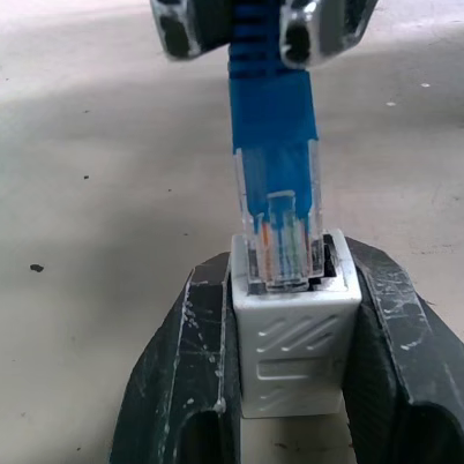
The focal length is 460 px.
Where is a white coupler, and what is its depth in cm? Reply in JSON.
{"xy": [291, 331], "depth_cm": 7.3}
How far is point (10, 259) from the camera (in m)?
0.126
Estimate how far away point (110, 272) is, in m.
0.119
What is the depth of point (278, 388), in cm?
8.1
